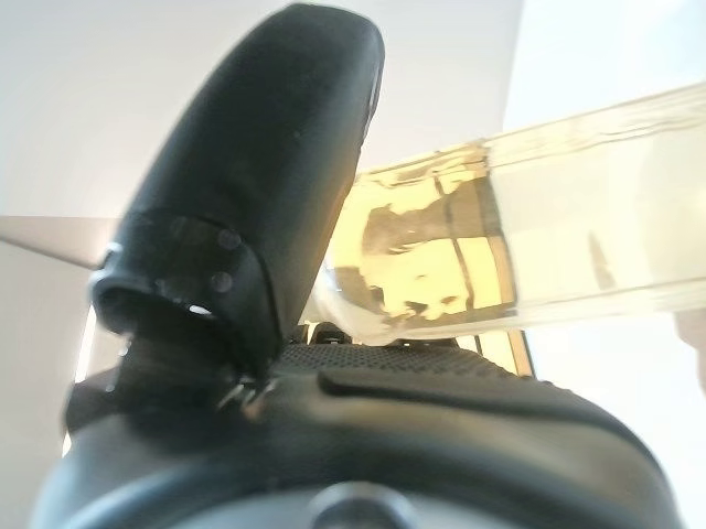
Camera distance of the spot at column 381, row 126?
[A] 10.7 cm [B] 19.8 cm [C] 5.8 cm [D] 36.6 cm
D
does the camera sit more than 20 cm from the spot at column 205, row 58
[A] Yes [B] No
A
Please report the distance between the lens and the spot at column 436, row 137.
[A] 38.5 cm [B] 16.9 cm [C] 25.5 cm [D] 58.2 cm
A
i need the depth for the spot at column 184, row 89
[A] 14.6 cm [B] 31.2 cm
B
For the log: distance between the spot at column 184, row 89 and the spot at column 381, row 126?
[A] 9.5 cm [B] 41.9 cm [C] 20.0 cm [D] 4.6 cm
C
How far is the spot at column 436, row 137 from the spot at column 205, row 58?
[A] 14.8 cm [B] 25.2 cm
B
